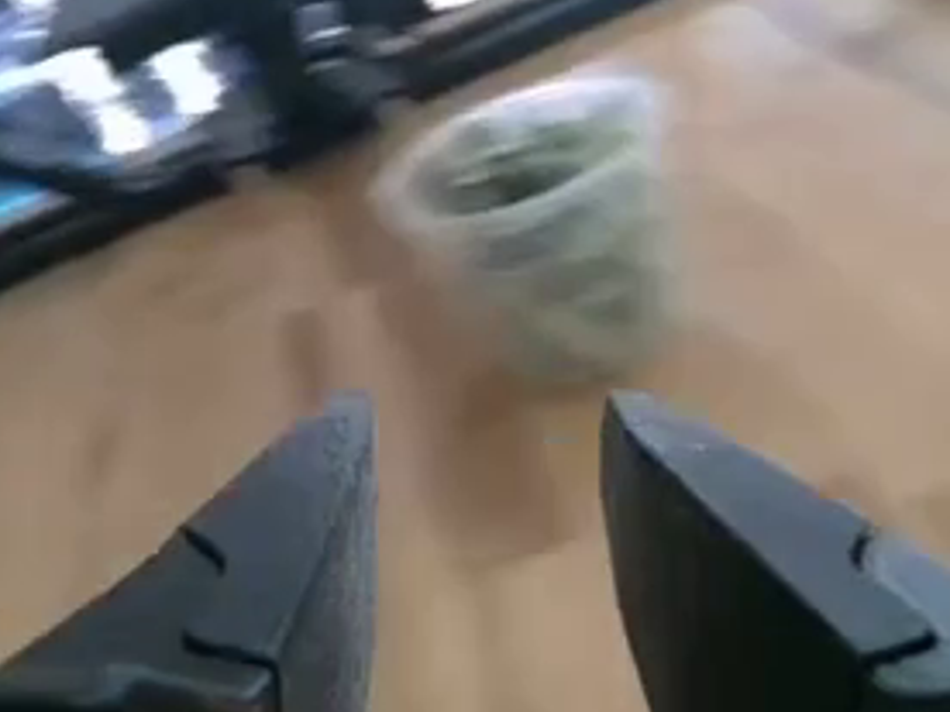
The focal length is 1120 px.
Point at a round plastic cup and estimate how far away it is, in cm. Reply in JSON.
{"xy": [559, 266], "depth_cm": 38.3}
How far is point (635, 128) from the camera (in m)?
0.39
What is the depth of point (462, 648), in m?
0.33
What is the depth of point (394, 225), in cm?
59.9
